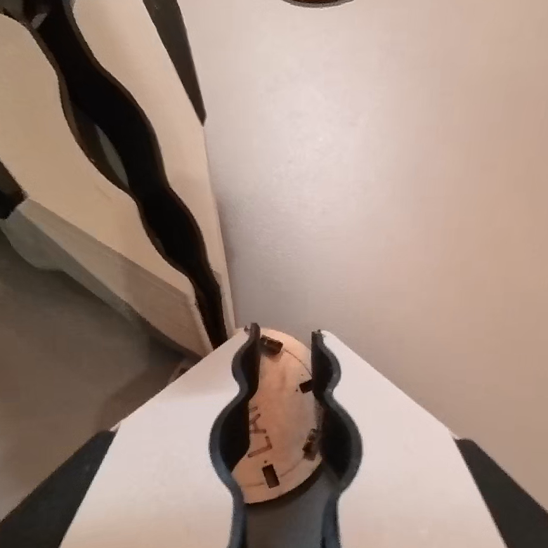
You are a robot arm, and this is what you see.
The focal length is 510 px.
Q1. i need the depth for the grey table at (536, 366)
1. 1.9 in
2. 3.3 in
3. 5.6 in
A1. 3

Q2. Give the depth of the round wooden disc at (276, 432) relative to the camera.
1. 1.8 in
2. 3.1 in
3. 5.6 in
4. 1.0 in
A2. 3

Q3. what is distance of pixel (31, 262) to the camera
1. 17.5 in
2. 10.8 in
3. 4.2 in
4. 6.7 in
A3. 4

